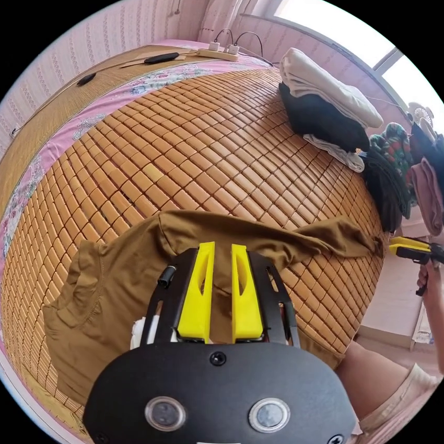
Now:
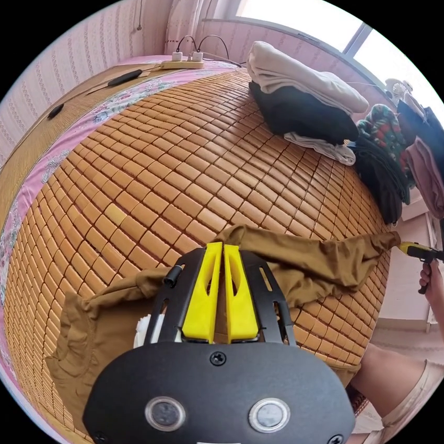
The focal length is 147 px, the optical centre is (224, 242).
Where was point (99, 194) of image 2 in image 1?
[138, 154]
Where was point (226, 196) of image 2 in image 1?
[249, 174]
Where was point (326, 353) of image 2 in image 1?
[316, 328]
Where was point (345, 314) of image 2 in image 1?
[336, 297]
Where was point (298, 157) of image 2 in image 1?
[312, 156]
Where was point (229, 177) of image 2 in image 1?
[253, 161]
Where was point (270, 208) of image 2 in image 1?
[284, 191]
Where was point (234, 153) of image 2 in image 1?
[260, 142]
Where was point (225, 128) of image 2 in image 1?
[254, 120]
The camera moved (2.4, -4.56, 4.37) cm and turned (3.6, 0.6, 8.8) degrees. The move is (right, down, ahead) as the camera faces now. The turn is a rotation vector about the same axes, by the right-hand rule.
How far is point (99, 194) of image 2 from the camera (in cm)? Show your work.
Same point in image 1: (138, 154)
Lens distortion: too large to triangulate
Estimated depth ≈ 19.2 cm
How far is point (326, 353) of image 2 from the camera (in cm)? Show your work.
Same point in image 1: (316, 328)
Lens distortion: too large to triangulate
Estimated depth ≈ 19.3 cm
